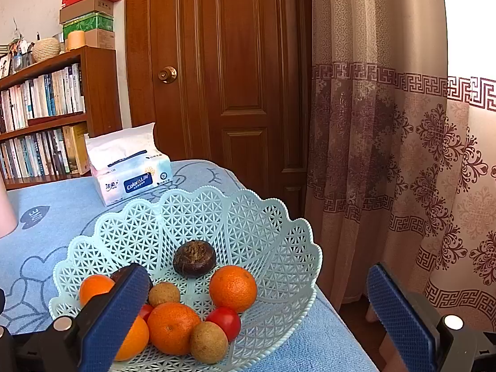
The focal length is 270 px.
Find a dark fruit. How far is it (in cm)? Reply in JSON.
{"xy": [195, 258], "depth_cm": 23.8}
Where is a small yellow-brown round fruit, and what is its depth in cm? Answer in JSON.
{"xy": [207, 342], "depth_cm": 14.7}
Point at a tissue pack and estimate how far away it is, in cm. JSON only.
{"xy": [128, 165], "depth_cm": 40.0}
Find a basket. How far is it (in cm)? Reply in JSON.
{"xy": [252, 234], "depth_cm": 26.8}
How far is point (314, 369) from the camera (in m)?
0.15
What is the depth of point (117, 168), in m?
0.39
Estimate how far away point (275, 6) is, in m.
0.95
